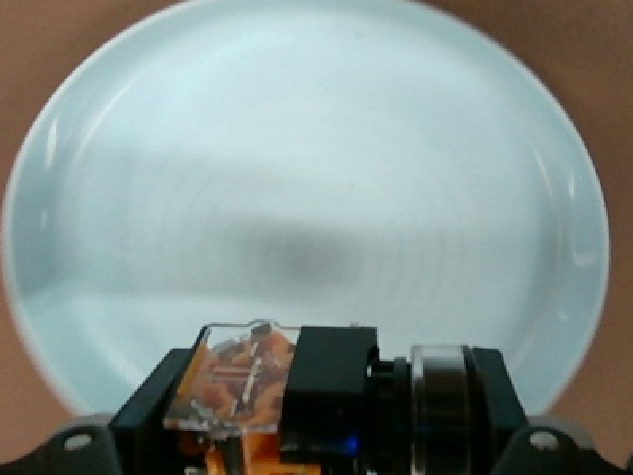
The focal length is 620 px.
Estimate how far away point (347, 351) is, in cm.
13.8
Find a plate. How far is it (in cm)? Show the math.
Location: (290, 151)
Endpoints: (5, 196), (601, 196)
Size in the image = 601 − 5 = 596 px
Physical size ≈ 17.3 cm
Depth = focal length × physical size ÷ size in the image = 620 × 17.3 ÷ 596 = 18.0 cm
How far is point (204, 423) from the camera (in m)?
0.120
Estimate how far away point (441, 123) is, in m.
0.186
